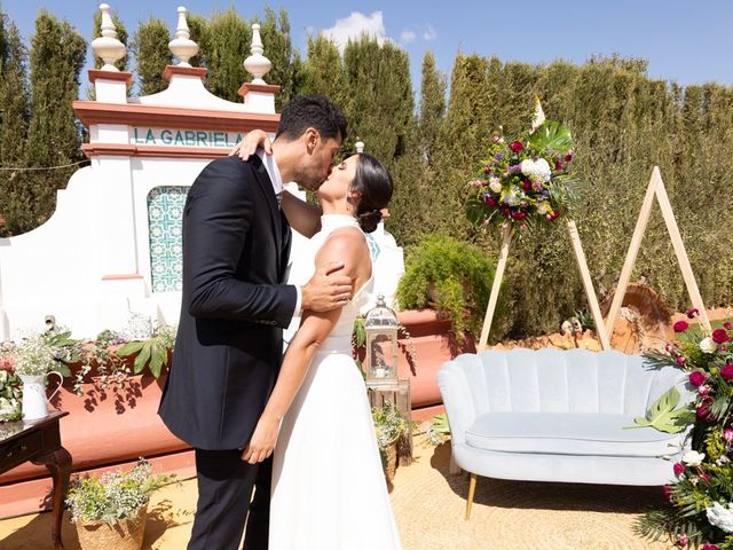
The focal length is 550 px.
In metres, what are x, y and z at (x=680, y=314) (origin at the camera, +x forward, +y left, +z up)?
(10.47, -5.97, -0.75)

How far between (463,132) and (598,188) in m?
2.13

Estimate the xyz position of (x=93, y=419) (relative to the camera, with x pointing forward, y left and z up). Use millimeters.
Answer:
(3707, 1836, -974)

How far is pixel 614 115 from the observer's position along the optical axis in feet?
33.7

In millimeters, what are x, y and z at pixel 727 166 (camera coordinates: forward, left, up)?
(10055, -6587, 1973)

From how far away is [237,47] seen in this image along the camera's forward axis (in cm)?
721

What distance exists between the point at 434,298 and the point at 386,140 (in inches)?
147

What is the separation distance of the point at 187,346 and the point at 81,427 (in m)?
2.32

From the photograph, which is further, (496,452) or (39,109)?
(39,109)

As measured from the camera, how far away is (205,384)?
5.98 ft

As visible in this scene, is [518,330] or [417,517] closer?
[417,517]

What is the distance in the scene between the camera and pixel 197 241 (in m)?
1.71

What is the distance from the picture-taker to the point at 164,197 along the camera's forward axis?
5.30 meters

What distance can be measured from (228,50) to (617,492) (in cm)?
657

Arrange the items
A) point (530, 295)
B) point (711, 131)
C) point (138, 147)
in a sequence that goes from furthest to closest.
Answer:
point (711, 131)
point (530, 295)
point (138, 147)

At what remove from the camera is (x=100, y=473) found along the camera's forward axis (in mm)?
3812

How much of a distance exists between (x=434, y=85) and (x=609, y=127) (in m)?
3.43

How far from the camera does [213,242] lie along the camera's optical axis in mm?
1708

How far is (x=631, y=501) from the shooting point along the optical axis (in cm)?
366

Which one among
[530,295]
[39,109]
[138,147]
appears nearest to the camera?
[138,147]

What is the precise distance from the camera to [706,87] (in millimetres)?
12117

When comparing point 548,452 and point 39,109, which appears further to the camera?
point 39,109

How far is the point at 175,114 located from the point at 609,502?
15.6 feet
